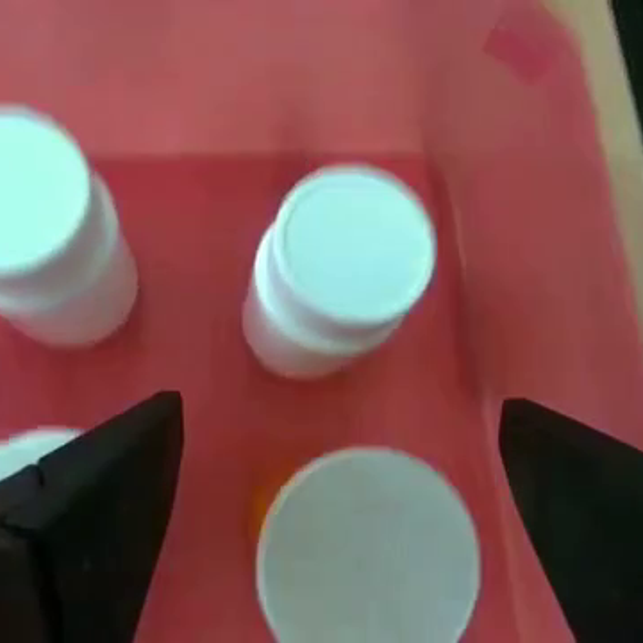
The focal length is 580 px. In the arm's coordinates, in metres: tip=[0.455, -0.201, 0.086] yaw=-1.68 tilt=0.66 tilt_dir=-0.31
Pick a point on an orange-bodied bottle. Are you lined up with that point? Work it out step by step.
Orange-bodied bottle: at (368, 526)
Spot straight below the gripper: (295, 457)
Gap right in the image ≈ 0.005 m
Gap up in the image ≈ -0.018 m
Image right, in the arm's axes = (cos(yaw), sin(yaw)) = (cos(-1.68), sin(-1.68)) = (-0.109, -0.994)
Image up, in the arm's axes = (-sin(yaw), cos(yaw)) = (0.994, -0.109)
Move = gap right × image right + gap up × image up = 0.005 × (-0.109, -0.994) + (-0.018) × (0.994, -0.109) = (-0.018, -0.003) m
New position = tip + move = (0.455, -0.201) + (-0.018, -0.003) = (0.437, -0.204) m
Distance to move = √((-0.018)² + (-0.003)²) = 0.018 m
Lined up (within 0.02 m)? 0.018 < 0.02, so yes
